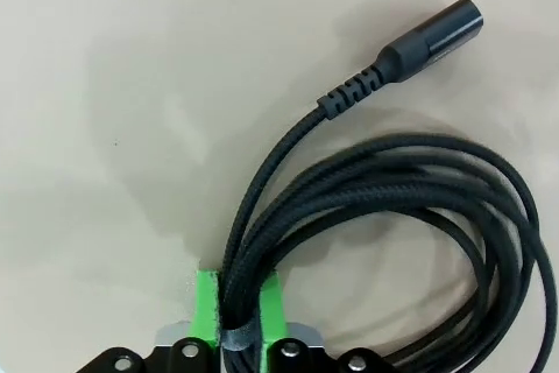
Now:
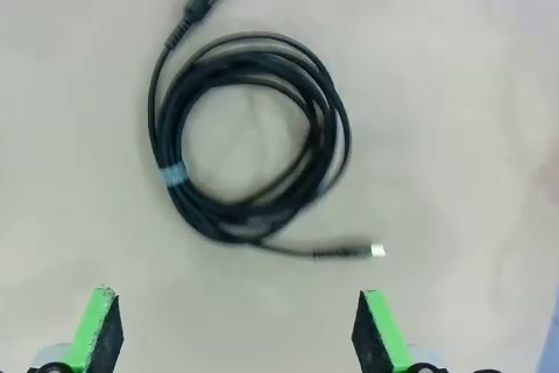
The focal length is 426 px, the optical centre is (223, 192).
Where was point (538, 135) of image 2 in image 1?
out of view
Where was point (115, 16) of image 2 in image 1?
out of view
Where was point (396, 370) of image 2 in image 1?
on the gripper
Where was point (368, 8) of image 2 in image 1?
out of view
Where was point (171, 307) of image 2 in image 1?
out of view
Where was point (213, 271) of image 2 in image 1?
out of view
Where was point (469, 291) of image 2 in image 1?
out of view
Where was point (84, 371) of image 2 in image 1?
on the gripper
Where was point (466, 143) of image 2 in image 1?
out of view
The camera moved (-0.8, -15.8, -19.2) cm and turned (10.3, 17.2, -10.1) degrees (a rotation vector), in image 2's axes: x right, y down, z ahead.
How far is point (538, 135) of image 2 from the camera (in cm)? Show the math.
Match in image 1: out of view, so can't triangulate
Depth ≈ 32.1 cm
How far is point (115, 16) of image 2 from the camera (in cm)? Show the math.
Match in image 1: out of view, so can't triangulate
Depth ≈ 25.1 cm
